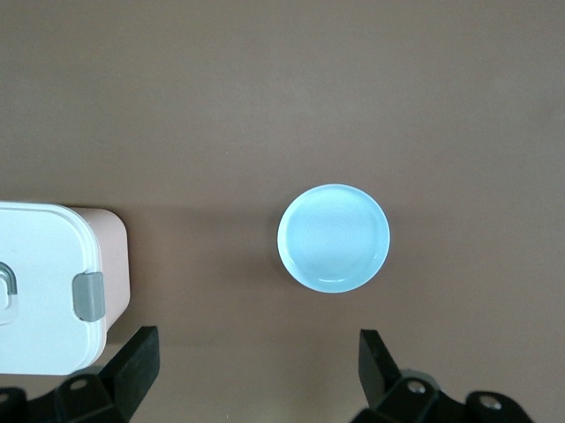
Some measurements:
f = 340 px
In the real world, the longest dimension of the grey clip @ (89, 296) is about 6.6cm.
